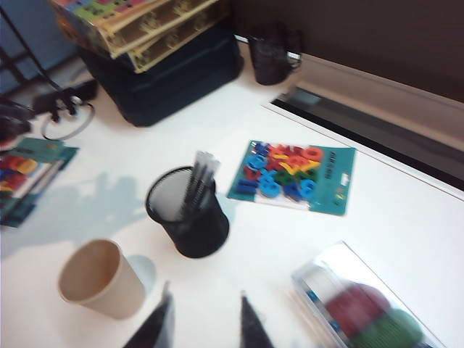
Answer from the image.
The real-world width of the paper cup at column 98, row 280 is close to 3.9 in.
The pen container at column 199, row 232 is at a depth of 16.1 in.
